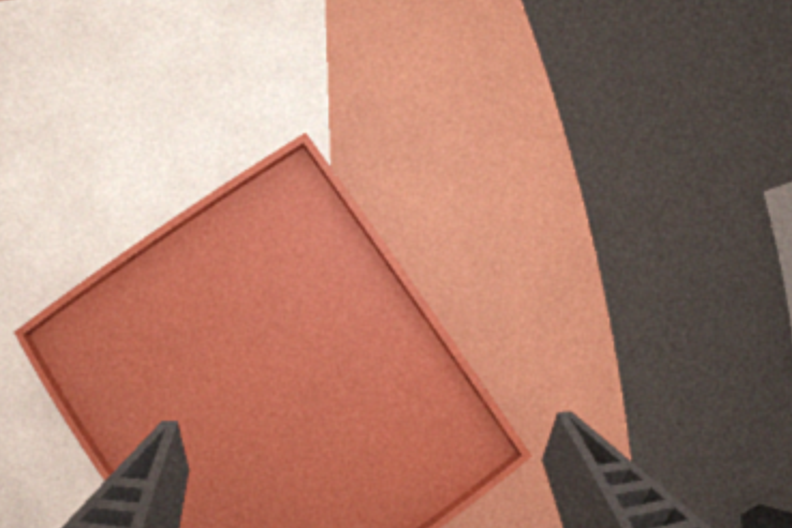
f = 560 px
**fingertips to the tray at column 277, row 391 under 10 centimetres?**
No.

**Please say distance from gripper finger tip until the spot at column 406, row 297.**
27 centimetres.

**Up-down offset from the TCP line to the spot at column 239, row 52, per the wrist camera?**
4 centimetres up.

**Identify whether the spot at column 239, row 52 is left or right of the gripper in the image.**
Left.

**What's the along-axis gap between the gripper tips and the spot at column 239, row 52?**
35 centimetres.

